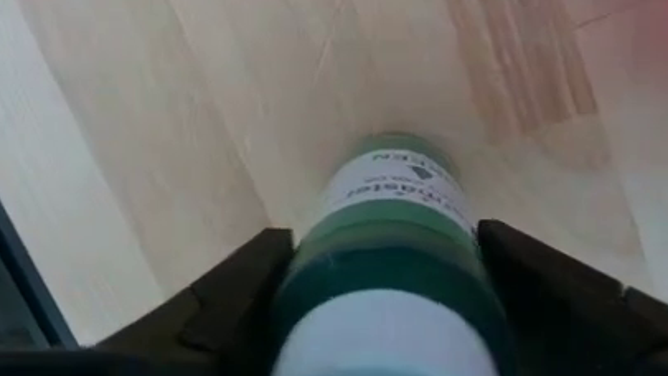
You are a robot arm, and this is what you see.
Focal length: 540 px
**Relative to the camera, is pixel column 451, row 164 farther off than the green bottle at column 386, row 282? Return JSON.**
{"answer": true}

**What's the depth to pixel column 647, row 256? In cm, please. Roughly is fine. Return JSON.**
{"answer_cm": 14}

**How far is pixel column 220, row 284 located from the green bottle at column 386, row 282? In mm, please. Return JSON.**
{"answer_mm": 23}

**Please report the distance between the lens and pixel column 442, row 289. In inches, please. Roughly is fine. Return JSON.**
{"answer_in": 3}

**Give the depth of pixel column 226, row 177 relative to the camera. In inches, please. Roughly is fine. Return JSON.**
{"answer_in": 6}

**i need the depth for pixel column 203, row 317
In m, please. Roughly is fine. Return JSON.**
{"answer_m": 0.07}

